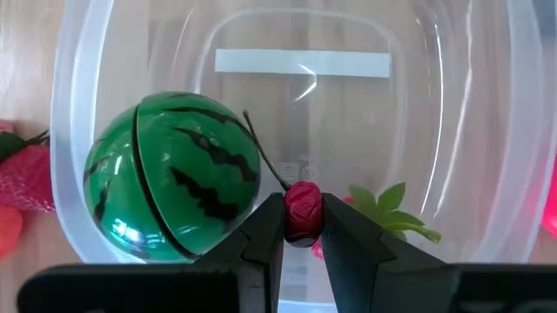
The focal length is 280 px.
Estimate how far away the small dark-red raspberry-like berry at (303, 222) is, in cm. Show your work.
Real size ≈ 2.2 cm
Edges: (303, 181), (303, 246)
Size in pixels = 246 − 181 = 65 px
Depth = focal length × real size / size in pixels = 280 × 2.2 / 65 = 9.5 cm
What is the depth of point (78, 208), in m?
0.125
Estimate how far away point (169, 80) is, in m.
0.147
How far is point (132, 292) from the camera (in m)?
0.036
